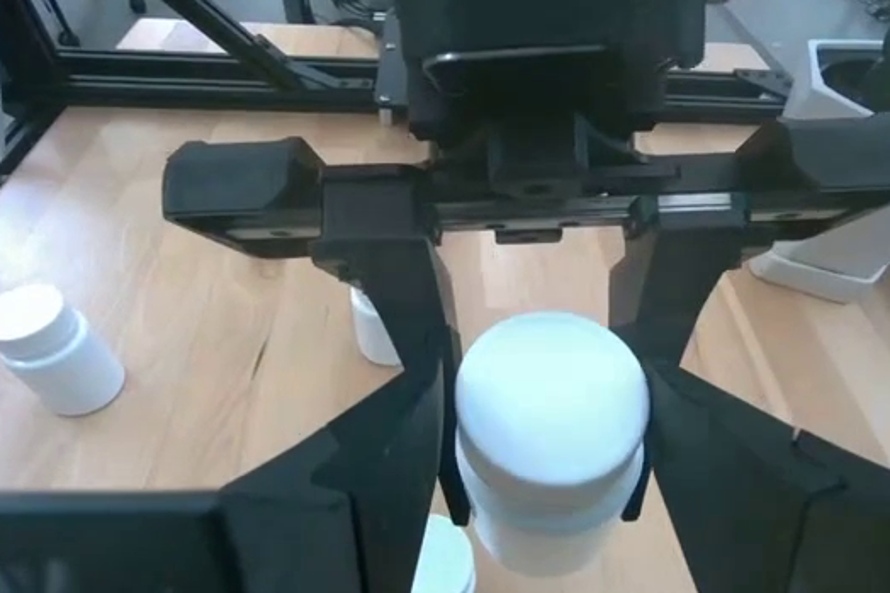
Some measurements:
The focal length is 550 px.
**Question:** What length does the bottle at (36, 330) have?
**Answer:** 7.5 cm

